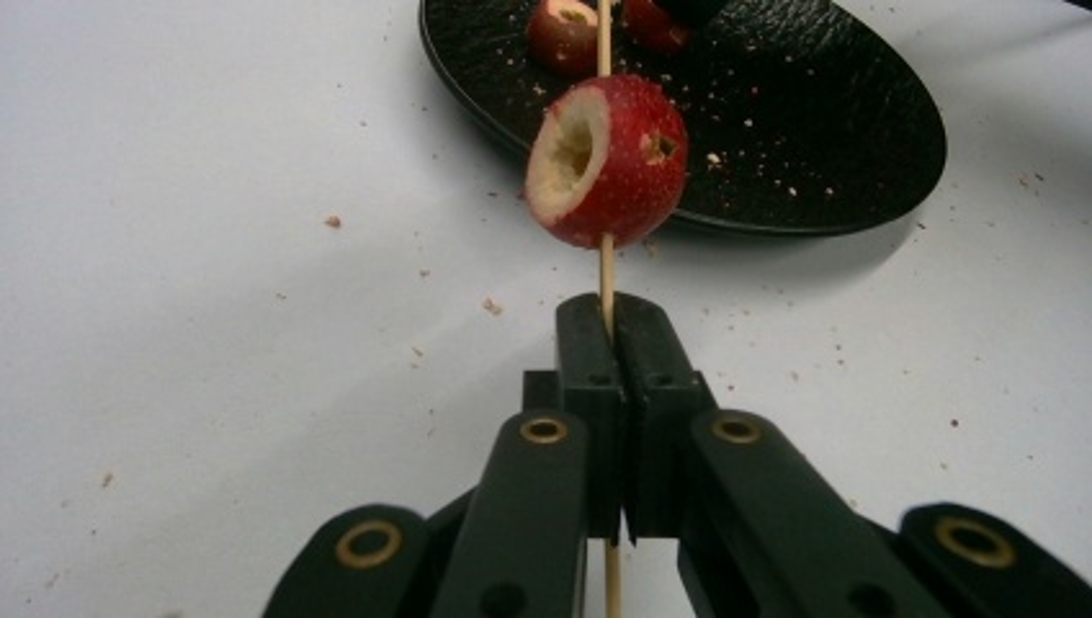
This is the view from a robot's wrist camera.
Hey, how wide's the cored red hawthorn fruit?
Answer: 2.7 cm
What's the camera's distance to the white tabletop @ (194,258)?
Answer: 14.9 cm
I need to know which is nearer the camera, the cored red hawthorn fruit or the black slate plate.
Answer: the cored red hawthorn fruit
Estimate the true distance between the cored red hawthorn fruit @ (609,160) and the black slate plate @ (822,142).
Answer: 16.8 cm
